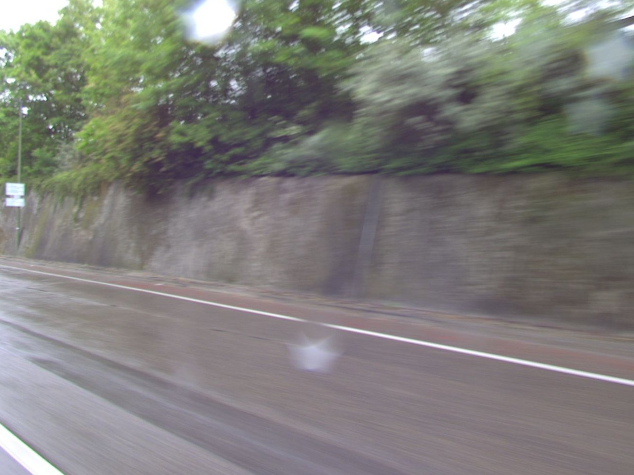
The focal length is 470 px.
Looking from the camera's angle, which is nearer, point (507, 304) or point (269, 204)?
point (507, 304)

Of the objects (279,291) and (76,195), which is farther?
(76,195)

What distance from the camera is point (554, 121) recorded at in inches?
280

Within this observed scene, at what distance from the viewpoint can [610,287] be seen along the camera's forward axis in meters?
6.08

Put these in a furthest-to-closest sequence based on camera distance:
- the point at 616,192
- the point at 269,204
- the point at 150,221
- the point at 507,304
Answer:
the point at 150,221
the point at 269,204
the point at 507,304
the point at 616,192

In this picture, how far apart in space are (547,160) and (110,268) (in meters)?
14.0

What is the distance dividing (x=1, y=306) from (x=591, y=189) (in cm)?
1054

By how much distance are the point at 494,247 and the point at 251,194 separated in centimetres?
615

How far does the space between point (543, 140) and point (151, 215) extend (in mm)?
11611

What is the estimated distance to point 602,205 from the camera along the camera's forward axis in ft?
20.8

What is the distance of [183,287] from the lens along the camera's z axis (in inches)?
466

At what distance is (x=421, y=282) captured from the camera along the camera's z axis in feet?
25.8

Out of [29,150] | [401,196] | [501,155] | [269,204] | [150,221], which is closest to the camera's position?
[501,155]

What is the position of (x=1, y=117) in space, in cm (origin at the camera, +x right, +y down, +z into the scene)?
(-1714, -631, 2482)

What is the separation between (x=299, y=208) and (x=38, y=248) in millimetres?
17282

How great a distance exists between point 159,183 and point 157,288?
4.28m

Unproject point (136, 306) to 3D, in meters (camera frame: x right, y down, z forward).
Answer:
(-5.72, 2.12, 14.83)

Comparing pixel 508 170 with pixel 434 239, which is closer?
pixel 508 170

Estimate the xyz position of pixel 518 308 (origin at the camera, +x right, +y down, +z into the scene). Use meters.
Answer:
(2.82, 0.97, 6.81)

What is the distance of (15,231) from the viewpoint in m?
25.1

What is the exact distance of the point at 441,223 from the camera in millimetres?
7874

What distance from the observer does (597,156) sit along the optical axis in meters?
6.55

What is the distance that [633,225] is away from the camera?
6102 mm
